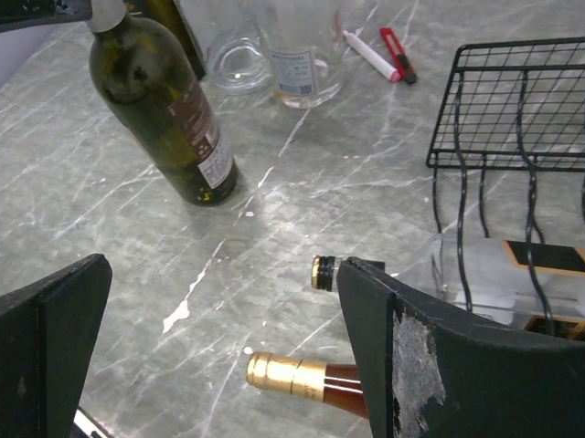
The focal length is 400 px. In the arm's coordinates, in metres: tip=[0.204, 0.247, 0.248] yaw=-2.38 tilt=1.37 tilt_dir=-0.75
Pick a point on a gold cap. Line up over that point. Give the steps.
Gold cap: at (286, 374)
Where the gripper would land: (299, 360)
Gap right in the image ≈ -0.005 m
Gap up in the image ≈ -0.017 m
Image right, in the arm's axes = (cos(yaw), sin(yaw)) = (cos(-2.38), sin(-2.38)) = (-0.724, -0.690)
Image up, in the arm's axes = (-sin(yaw), cos(yaw)) = (0.690, -0.724)
Move = gap right × image right + gap up × image up = -0.005 × (-0.724, -0.690) + (-0.017) × (0.690, -0.724) = (-0.008, 0.016) m
Target = tip + move = (0.204, 0.247) + (-0.008, 0.016) = (0.196, 0.263) m
Length of the move = √((-0.008)² + 0.016²) = 0.018 m
Lined up before moving (within 0.02 m)? 0.018 < 0.02, so yes
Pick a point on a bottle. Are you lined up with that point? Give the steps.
Bottle: at (143, 79)
Where the gripper would land: (299, 360)
Gap right in the image ≈ -0.078 m
Gap up in the image ≈ 0.169 m
Image right, in the arm's axes = (cos(yaw), sin(yaw)) = (cos(-2.38), sin(-2.38)) = (-0.724, -0.690)
Image up, in the arm's axes = (-sin(yaw), cos(yaw)) = (0.690, -0.724)
Move = gap right × image right + gap up × image up = -0.078 × (-0.724, -0.690) + 0.169 × (0.690, -0.724) = (0.173, -0.069) m
Target = tip + move = (0.204, 0.247) + (0.173, -0.069) = (0.377, 0.178) m
Length of the move = √(0.173² + (-0.069)²) = 0.186 m
Lined up (within 0.02 m)? 0.186 ≥ 0.02, so no
